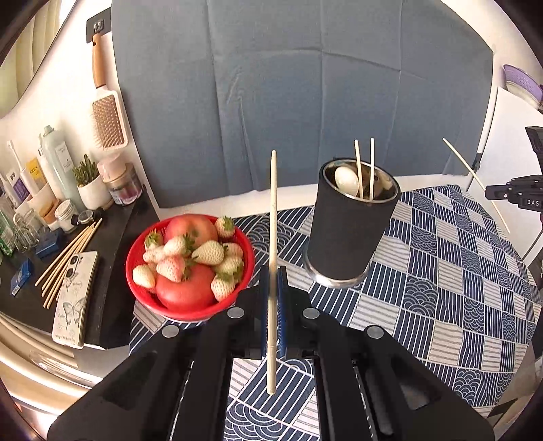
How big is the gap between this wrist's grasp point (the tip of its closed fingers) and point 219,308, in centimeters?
11.4

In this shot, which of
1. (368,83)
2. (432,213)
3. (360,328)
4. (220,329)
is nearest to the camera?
(220,329)

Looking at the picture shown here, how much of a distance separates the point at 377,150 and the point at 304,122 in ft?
0.701

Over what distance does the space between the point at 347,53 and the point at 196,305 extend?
0.482 metres

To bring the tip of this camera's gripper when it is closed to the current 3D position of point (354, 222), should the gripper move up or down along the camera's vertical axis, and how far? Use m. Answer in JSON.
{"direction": "up", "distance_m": 0.033}

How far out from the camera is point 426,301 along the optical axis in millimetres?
261

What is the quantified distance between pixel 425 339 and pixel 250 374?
0.261 meters

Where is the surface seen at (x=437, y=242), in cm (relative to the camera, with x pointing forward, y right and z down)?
(35.4, 37.1, 4.7)

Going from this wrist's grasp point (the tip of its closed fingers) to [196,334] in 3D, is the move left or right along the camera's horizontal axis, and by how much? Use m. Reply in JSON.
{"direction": "left", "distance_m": 0.029}

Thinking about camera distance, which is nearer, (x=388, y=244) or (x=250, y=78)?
(x=250, y=78)

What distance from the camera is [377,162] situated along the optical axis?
1.581 ft

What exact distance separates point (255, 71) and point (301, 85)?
90 mm

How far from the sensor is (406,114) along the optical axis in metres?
0.389

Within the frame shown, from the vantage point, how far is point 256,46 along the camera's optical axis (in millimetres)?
263

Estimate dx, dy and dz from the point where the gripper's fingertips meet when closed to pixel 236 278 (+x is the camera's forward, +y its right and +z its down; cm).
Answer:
(11.5, -4.2, 3.5)

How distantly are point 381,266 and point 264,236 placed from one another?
0.717 ft

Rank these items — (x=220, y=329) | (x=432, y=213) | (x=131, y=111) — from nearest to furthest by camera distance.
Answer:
(x=220, y=329) → (x=131, y=111) → (x=432, y=213)

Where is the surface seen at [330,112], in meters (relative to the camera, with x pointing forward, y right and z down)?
(0.371, 0.122, -0.221)

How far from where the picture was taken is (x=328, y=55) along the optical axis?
287mm

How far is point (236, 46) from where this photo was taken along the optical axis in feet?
0.845

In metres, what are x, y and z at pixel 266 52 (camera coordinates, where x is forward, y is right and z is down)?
(0.272, -0.008, -0.290)

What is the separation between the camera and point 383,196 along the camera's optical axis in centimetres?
25.1

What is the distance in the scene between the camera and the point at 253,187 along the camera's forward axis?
47.1cm

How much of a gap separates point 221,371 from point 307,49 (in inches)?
16.79

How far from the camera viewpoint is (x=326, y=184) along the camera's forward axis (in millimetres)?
226

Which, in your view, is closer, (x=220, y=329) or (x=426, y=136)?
(x=220, y=329)

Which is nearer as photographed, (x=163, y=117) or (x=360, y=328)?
(x=360, y=328)
